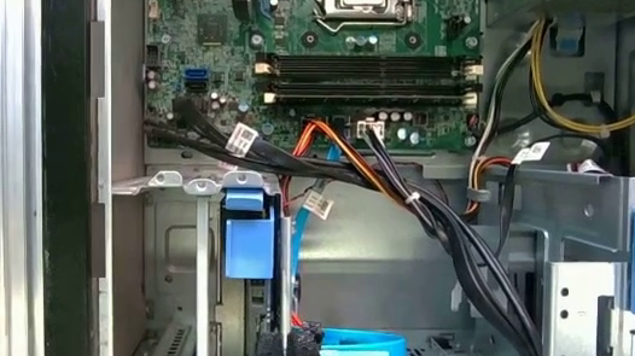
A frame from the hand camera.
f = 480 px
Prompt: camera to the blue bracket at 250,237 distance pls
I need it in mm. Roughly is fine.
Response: 213 millimeters

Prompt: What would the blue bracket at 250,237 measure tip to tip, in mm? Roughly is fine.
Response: 40 millimeters

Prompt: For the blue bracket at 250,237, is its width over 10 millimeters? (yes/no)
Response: Yes

